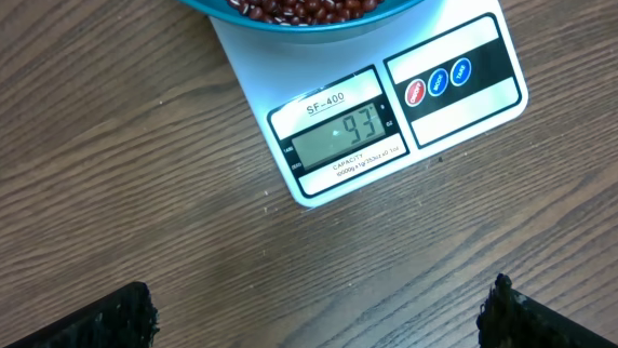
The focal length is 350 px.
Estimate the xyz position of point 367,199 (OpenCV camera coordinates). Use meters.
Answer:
(0.038, 0.016, 0.223)

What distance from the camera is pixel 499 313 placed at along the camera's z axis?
9.0 centimetres

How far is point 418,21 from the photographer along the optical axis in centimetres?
19.5

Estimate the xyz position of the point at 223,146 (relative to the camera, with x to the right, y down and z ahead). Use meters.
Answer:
(-0.054, -0.017, 0.226)

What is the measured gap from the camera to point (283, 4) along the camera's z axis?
0.566 feet

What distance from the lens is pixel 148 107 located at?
227 millimetres

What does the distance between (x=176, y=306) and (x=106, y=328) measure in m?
0.168

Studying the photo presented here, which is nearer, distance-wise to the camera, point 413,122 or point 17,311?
point 413,122

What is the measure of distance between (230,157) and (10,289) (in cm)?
17.0

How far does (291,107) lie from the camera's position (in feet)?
0.663

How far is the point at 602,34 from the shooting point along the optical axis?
0.692 feet

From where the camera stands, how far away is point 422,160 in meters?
0.220

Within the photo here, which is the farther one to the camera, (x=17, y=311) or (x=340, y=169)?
(x=17, y=311)

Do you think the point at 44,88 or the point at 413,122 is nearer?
the point at 413,122

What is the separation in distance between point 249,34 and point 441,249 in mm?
175

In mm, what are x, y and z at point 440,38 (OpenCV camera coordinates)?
(74, -77, 196)

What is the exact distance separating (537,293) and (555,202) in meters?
0.061

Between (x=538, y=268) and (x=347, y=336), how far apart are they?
0.435 ft

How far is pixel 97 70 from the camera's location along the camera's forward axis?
0.228 meters

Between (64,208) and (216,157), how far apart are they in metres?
0.105

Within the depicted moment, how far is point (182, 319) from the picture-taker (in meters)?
0.232
